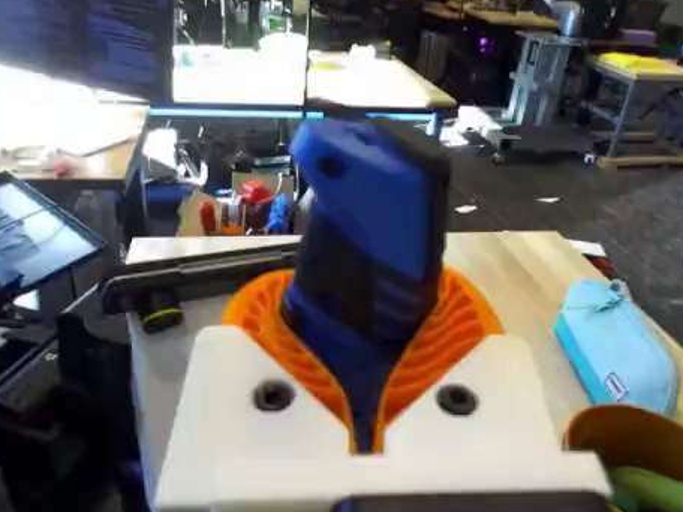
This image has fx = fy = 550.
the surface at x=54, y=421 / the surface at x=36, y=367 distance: 3.8 centimeters.
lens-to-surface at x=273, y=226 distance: 119.6 centimeters.
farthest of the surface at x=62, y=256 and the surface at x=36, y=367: The surface at x=62, y=256.
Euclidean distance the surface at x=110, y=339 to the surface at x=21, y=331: 14.6 centimeters.
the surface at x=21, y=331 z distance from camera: 38.5 centimeters.
